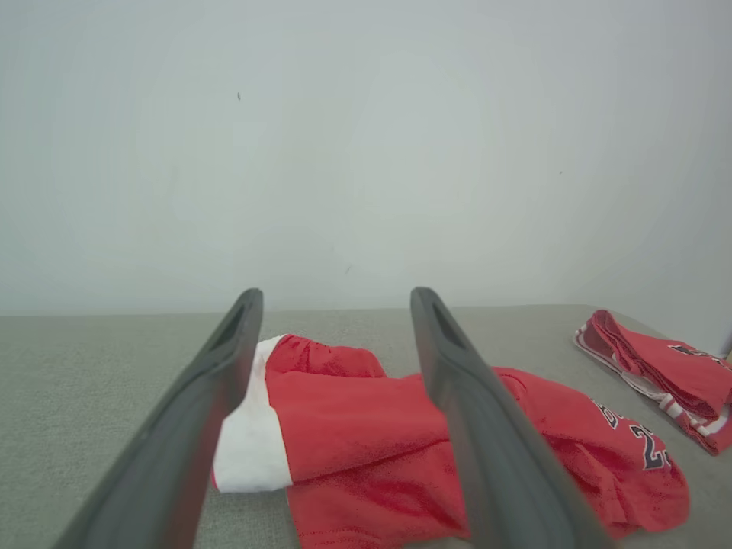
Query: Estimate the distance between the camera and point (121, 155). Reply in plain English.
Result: The z-distance from the camera to point (121, 155) is 45.1 cm.
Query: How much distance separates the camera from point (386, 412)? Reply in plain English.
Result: In camera coordinates, point (386, 412) has a depth of 22.4 cm.
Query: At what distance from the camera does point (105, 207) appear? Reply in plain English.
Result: The depth of point (105, 207) is 46.4 cm.
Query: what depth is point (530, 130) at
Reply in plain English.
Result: The distance between the camera and point (530, 130) comes out to 66.1 cm.
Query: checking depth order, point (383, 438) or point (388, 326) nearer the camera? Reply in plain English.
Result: In the comparison between point (383, 438) and point (388, 326), the closer to the camera is point (383, 438).
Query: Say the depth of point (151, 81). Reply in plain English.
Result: By my estimate, point (151, 81) is 43.7 cm from the camera.
